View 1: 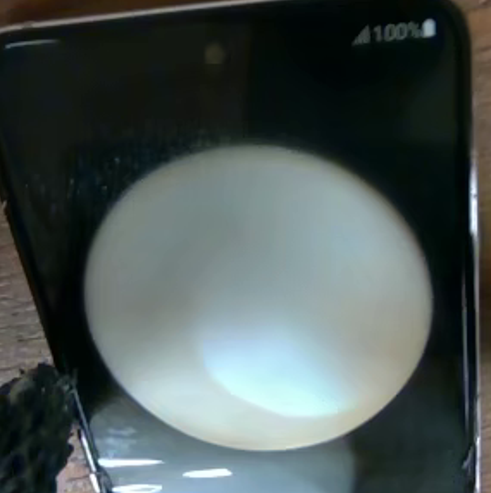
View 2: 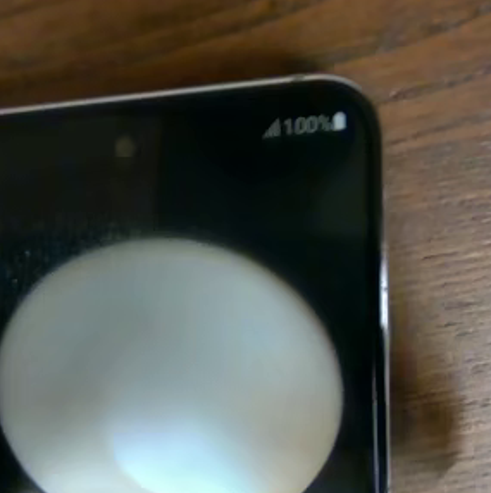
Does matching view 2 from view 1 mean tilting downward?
no

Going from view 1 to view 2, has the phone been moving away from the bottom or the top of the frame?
the top

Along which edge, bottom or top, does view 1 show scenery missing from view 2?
bottom

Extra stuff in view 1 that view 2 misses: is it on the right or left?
left

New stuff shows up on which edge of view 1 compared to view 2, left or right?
left

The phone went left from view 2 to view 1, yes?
no

